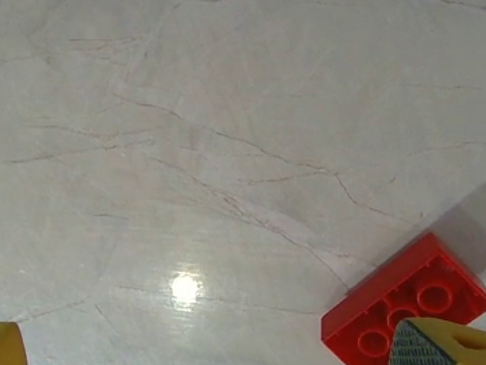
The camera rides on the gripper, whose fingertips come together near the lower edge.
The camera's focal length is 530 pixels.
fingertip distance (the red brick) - 15.1 cm
